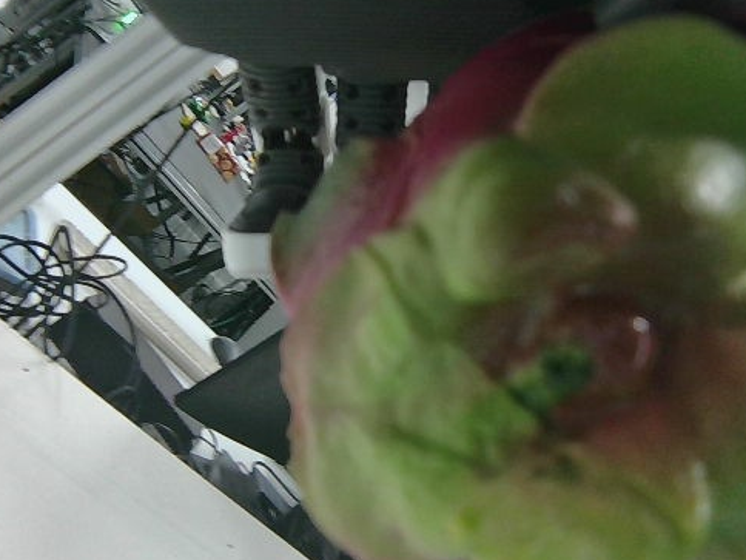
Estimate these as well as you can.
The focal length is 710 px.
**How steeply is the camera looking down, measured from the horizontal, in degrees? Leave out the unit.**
2

